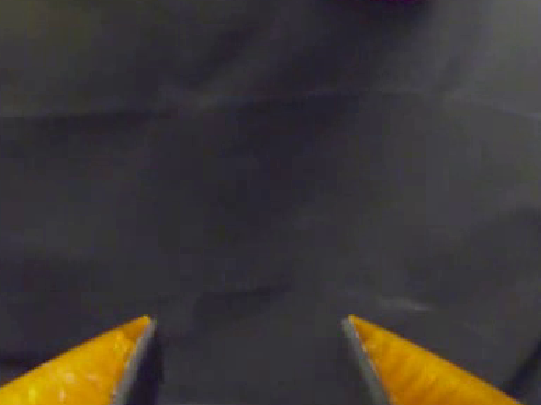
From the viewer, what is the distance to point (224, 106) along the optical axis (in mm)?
420

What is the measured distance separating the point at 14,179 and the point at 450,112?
474 millimetres

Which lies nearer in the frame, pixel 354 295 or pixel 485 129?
pixel 485 129

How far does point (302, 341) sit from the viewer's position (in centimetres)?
60.6

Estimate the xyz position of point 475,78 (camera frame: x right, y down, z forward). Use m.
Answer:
(0.211, -0.139, 0.409)

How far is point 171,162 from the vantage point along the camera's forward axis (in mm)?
449

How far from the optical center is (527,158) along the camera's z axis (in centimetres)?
44.2

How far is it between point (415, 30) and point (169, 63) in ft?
0.784

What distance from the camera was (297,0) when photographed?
36.6 cm

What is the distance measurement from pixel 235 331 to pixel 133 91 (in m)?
0.386

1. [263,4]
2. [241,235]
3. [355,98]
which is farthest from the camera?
[241,235]

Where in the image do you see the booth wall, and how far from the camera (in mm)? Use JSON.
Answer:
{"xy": [221, 147], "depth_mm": 445}

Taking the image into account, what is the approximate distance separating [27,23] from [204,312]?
1.462ft

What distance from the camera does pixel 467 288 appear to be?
53.7 centimetres

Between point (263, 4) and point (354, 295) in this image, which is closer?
point (263, 4)

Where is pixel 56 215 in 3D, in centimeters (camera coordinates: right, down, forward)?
(-24.1, 2.3, 47.0)

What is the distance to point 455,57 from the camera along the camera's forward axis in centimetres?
40.1

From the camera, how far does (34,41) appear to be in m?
0.356
